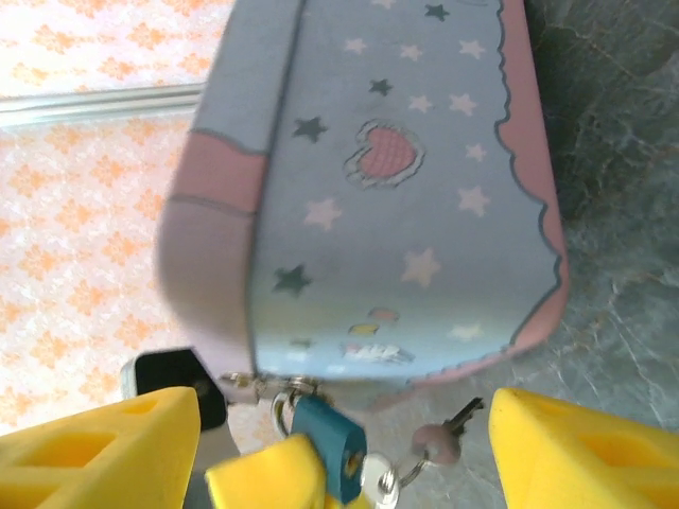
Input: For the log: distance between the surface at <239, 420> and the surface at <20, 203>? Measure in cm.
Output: I get 51.3 centimeters.
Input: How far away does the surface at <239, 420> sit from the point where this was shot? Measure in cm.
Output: Looks like 68.7 centimeters.
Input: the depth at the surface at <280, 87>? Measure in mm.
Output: Looks like 94 millimeters.
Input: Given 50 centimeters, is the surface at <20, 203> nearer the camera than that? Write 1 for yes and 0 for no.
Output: 0
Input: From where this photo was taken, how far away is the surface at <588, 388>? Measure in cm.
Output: It's 13.5 centimeters away.
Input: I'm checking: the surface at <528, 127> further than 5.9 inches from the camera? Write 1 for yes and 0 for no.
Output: 0
